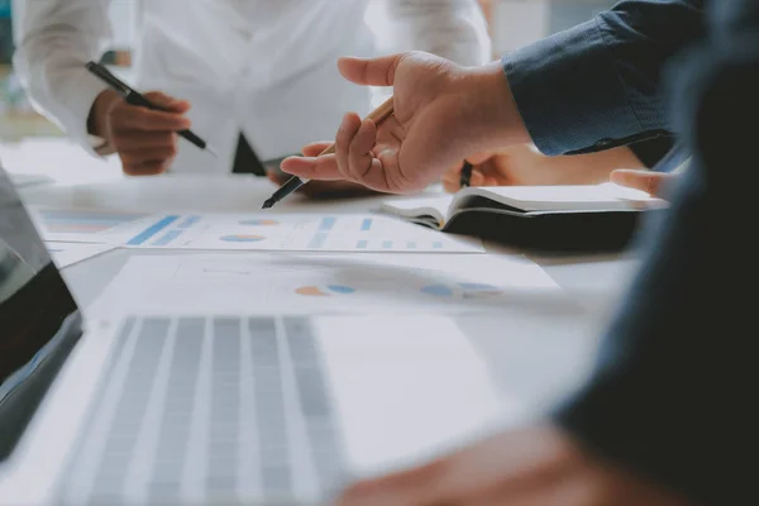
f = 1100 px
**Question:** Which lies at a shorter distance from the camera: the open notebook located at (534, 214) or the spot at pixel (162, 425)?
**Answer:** the spot at pixel (162, 425)

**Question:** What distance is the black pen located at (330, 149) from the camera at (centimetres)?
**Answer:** 91.0 cm

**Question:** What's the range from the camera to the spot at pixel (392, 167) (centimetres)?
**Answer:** 86.9 cm

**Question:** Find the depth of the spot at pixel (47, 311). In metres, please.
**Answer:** 0.587 m

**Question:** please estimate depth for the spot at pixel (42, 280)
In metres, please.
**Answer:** 0.594 m

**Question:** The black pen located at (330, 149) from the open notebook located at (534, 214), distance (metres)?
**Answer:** 0.199 m

